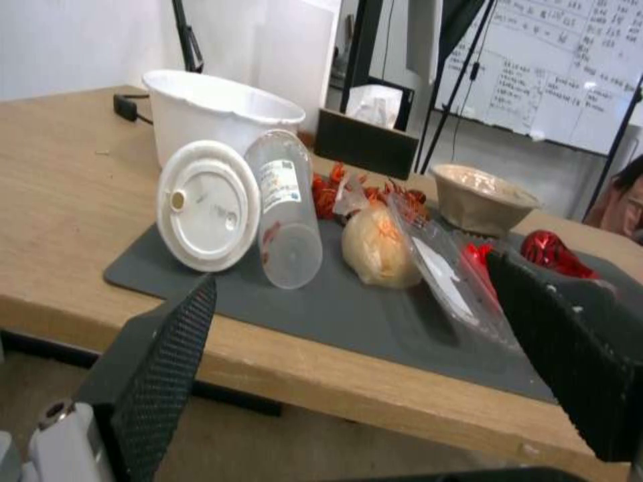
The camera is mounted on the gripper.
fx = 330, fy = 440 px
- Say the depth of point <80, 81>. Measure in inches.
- 30in
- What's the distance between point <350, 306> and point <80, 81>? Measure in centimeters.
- 84cm
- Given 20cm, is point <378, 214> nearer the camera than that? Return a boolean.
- False
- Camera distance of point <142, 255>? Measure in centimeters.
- 28cm
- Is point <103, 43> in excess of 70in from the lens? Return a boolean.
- False
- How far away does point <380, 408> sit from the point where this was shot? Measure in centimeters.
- 23cm
